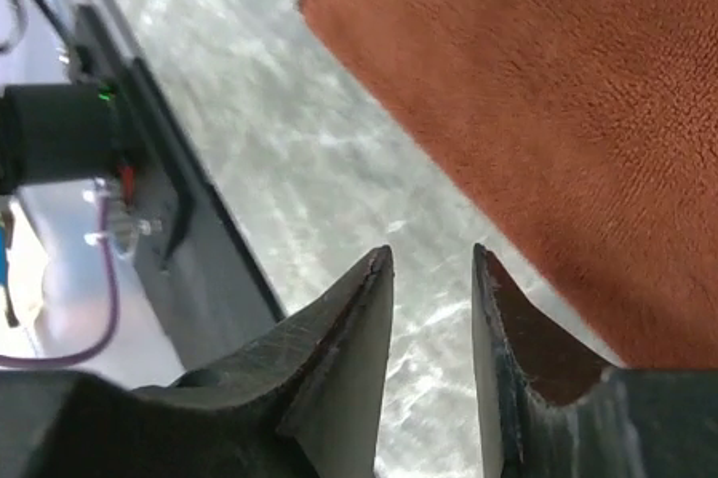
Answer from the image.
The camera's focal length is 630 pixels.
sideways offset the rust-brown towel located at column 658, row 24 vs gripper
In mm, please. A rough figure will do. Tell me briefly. 50 mm right.
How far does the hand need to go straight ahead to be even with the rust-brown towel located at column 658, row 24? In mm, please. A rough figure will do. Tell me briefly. 35 mm along the approach axis.
